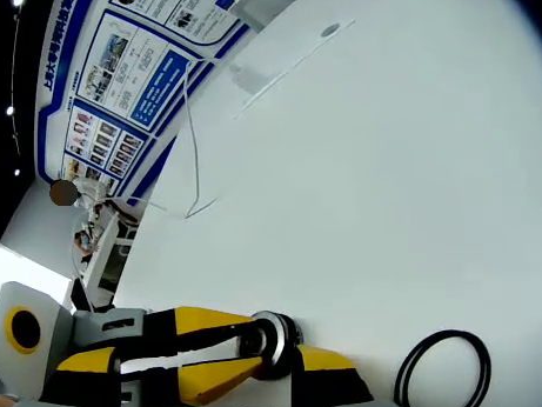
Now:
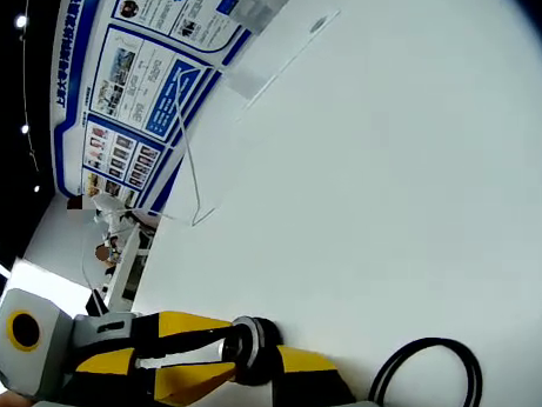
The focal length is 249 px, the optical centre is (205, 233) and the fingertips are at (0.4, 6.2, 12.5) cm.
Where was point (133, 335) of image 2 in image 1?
[145, 333]
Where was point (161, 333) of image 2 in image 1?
[179, 330]
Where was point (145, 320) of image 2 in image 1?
[158, 316]
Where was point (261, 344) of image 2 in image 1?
[286, 337]
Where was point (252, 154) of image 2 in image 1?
[258, 151]
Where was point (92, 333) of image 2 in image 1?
[96, 331]
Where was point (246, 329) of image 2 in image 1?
[269, 324]
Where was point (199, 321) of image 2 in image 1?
[218, 317]
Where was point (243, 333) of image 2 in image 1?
[266, 328]
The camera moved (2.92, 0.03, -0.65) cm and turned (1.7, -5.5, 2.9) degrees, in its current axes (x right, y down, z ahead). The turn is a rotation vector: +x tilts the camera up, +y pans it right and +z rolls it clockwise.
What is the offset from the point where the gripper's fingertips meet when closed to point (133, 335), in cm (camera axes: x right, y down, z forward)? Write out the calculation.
Match in image 1: (145, 333)
Lens distortion: too large to triangulate
Depth ≈ 15.2 cm
Right of the camera ≈ -4.9 cm
Down from the camera ≈ 6.9 cm
Offset = (right, down, depth) - fingertips = (-4.9, 6.9, 15.2) - (0.4, 6.2, 12.5) = (-5.3, 0.7, 2.7) cm
Would closing now pinch that exact spot? no
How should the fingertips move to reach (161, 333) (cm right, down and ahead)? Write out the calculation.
Match in image 1: (179, 330)
Lens distortion: small
With the camera's turn undone = (179, 330) rotated by (-1.7, 5.5, -2.9) degrees = (208, 339)
Parallax in x = 208 - 161 = 47 px
Pixels from centre = 208 - 205 = 3 px
Depth = (focal length × move right - pixels from centre × move ahead) / parallax = (249 × 2.92 - 3 × (-0.65)) / 47 = (727.08 - (-1.95)) / 47 = 729.03 / 47 = 15.5 cm
Right of the camera ≈ -3.0 cm
Down from the camera ≈ 6.7 cm
Offset = (right, down, depth) - fingertips = (-3.0, 6.7, 15.5) - (0.4, 6.2, 12.5) = (-3.4, 0.5, 3.0) cm
Would closing now pinch that exact spot? no
